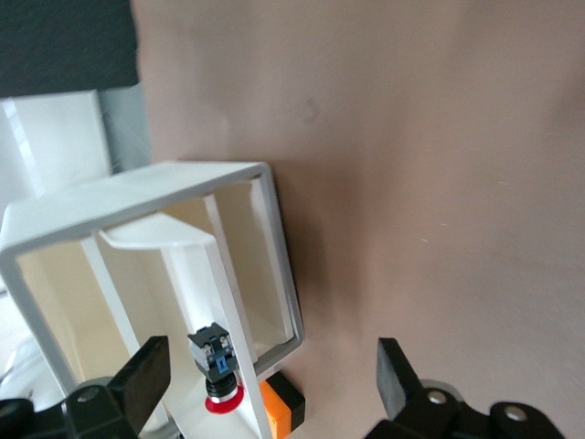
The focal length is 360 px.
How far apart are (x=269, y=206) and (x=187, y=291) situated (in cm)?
14.7

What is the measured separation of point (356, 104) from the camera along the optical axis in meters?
0.322

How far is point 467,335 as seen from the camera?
30.7 centimetres

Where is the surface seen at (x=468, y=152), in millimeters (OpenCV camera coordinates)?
(126, -52, 257)

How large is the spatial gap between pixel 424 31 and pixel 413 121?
0.210ft

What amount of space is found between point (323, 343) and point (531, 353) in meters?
0.281

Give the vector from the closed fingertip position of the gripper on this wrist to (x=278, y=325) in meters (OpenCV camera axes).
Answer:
(-0.016, 0.094, 0.379)

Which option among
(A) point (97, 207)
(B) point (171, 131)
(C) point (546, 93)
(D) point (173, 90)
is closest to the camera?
(C) point (546, 93)

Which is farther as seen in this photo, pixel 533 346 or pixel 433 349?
pixel 433 349

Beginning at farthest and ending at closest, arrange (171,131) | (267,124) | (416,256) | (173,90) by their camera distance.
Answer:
(171,131) → (173,90) → (267,124) → (416,256)

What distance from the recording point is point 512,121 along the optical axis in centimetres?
22.9

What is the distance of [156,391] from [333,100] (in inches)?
11.46

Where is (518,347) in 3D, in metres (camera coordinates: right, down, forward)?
(0.174, 0.097, 0.274)

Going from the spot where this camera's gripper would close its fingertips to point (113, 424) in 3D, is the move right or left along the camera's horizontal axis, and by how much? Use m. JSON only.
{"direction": "left", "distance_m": 0.034}

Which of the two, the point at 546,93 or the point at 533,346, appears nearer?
the point at 546,93

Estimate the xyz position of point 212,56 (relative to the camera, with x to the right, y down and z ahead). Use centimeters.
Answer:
(-11.4, -23.1, 48.6)

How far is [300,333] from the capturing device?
528 millimetres

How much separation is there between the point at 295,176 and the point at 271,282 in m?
0.169

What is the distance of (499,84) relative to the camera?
0.228m

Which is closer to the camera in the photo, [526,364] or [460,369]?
[526,364]

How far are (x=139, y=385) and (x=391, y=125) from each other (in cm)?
26.5

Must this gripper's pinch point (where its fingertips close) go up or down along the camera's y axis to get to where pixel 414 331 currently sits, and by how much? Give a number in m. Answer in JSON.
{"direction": "down", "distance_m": 0.047}

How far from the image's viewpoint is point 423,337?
348 millimetres

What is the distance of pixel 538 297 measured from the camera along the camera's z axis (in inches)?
9.86

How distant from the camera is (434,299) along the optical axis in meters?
0.323

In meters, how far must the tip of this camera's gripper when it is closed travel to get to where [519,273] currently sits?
0.198

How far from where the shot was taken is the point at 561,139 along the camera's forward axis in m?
0.212
